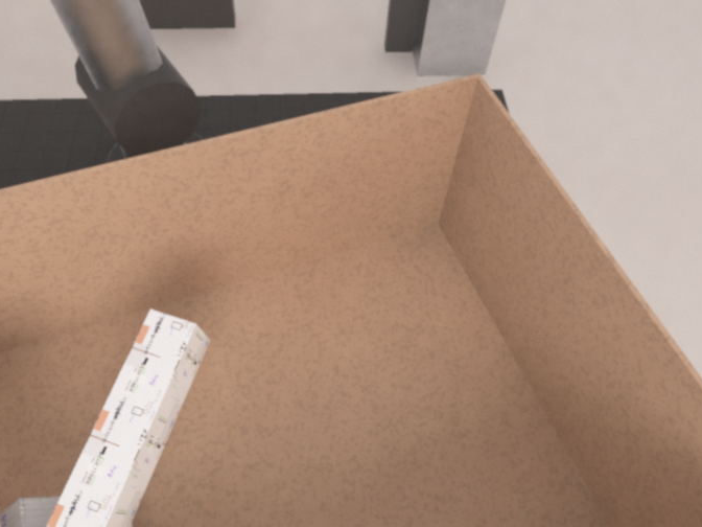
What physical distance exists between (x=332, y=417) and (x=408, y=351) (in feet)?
0.347

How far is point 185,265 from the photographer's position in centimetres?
63.3

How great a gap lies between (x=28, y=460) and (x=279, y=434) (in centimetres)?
23.2

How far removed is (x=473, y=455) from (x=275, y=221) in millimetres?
294

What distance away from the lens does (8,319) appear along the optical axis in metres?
0.599

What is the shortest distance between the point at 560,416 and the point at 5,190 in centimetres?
51.6

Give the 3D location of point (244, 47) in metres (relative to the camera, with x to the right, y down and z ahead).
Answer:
(-0.377, -0.766, 2.251)

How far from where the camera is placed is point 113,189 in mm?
515

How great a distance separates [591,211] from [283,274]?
1.450 metres

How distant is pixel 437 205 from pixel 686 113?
1822 millimetres

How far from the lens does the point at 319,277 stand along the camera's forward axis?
0.703 m

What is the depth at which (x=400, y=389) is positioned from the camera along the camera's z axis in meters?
0.636

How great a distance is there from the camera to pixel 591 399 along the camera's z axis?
0.544 meters

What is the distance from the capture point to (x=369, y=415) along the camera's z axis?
0.619m

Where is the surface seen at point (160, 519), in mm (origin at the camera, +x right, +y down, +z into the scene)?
(-168, 226, 557)

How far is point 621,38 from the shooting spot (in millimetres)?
2369

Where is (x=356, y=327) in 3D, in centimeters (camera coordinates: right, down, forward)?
(0.6, 6.8, 67.1)

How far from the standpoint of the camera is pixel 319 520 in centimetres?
56.4
